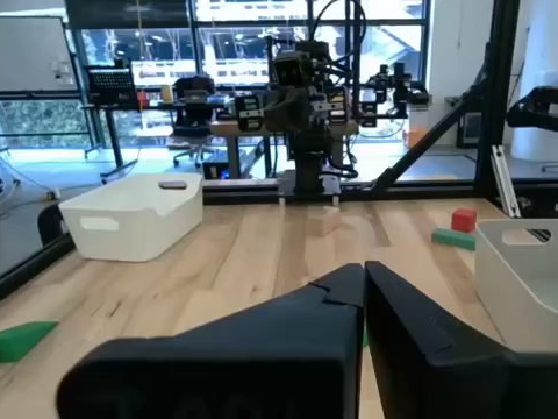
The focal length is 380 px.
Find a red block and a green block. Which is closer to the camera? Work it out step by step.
Red block: pixel (464, 215), depth ≈ 62.0 cm
Green block: pixel (6, 345), depth ≈ 34.6 cm
Comparison: 34.6 < 62.0
Closer: green block
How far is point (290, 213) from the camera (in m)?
0.714
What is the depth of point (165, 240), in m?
0.566
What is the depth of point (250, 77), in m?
4.004
